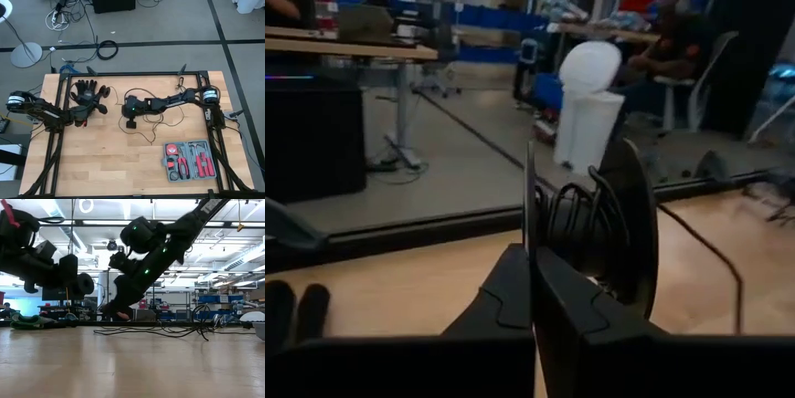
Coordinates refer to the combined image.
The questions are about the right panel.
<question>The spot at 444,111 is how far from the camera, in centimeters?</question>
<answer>375.5 centimeters</answer>
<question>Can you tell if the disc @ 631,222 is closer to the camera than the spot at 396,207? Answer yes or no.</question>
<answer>yes</answer>
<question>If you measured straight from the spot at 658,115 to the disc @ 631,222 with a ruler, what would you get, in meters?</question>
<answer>3.128 meters</answer>
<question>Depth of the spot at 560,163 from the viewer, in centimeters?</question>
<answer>294.5 centimeters</answer>
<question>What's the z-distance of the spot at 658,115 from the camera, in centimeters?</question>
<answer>301.5 centimeters</answer>
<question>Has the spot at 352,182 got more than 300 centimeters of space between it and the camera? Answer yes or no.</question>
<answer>no</answer>
